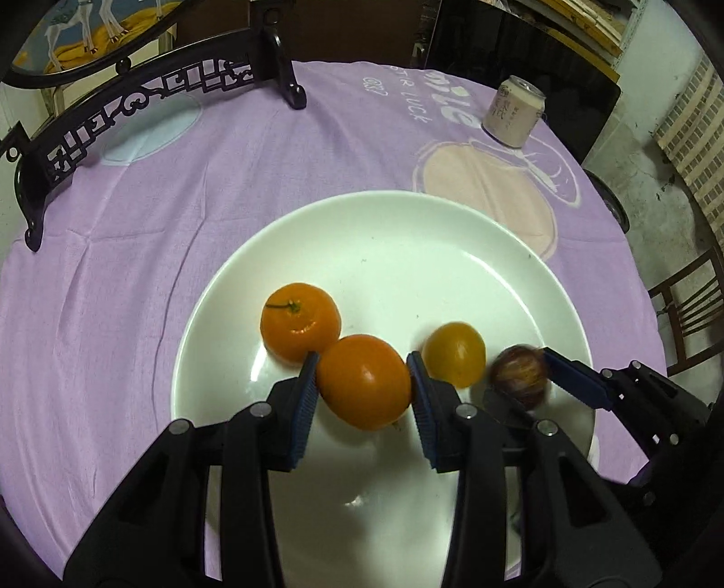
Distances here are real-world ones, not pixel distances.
How far are point (377, 332) and point (172, 176) from each other? Roughly is fine. Answer: roughly 9in
How far are point (140, 225) and point (290, 369) from each other? Roughly is fine. Answer: roughly 7in
How far are point (292, 132) and point (469, 339) from each other? Roughly is fine. Answer: roughly 10in
What is the depth value of point (292, 132)? Roughly is fine. Answer: roughly 10in
How much farther away does point (172, 176) sit than point (469, 339)? Roughly is fine. Answer: roughly 3in
how far away is point (249, 129) from the camera in this shot
Roughly is fine. Answer: roughly 9in
depth from camera for point (290, 369)
Roughly is fine. Answer: roughly 6in
How far off is point (377, 332) from whoever took this picture? Roughly is fine. Answer: roughly 6in
